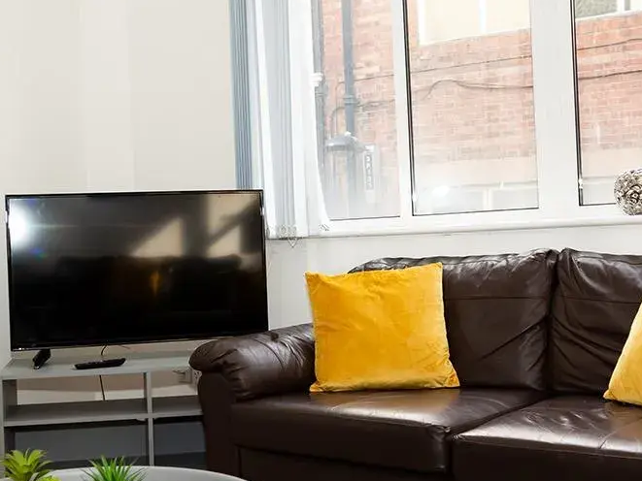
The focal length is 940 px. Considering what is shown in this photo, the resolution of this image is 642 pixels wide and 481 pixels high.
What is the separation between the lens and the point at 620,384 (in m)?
2.84

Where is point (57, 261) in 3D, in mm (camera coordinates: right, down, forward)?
(-1092, 86, 3800)

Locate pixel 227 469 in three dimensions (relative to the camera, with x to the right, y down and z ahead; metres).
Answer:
(-0.32, 0.79, 3.19)

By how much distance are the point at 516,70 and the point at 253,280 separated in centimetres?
139

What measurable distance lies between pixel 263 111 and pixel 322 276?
1.15m

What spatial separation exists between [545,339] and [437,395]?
0.45m

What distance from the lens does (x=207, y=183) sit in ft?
14.9

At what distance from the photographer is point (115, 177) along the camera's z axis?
4772mm

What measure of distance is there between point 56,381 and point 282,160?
1477 millimetres

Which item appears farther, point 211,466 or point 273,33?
point 273,33

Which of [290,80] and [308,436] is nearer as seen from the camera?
[308,436]

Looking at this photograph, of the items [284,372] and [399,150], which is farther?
[399,150]

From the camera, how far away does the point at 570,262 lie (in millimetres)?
3282

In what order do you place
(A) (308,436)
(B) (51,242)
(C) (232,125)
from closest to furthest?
(A) (308,436) < (B) (51,242) < (C) (232,125)

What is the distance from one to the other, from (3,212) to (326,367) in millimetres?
1801

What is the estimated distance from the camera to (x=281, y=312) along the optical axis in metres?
4.35

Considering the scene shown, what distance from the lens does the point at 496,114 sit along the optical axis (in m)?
3.97

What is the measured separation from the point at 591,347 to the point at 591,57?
1201mm

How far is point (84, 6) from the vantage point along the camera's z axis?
4768mm

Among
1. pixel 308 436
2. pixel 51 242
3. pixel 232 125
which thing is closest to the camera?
pixel 308 436

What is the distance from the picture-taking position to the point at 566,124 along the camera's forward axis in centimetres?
369

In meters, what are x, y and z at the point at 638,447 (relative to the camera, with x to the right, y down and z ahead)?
(0.77, 0.50, 2.35)

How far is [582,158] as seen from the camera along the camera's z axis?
12.2 feet
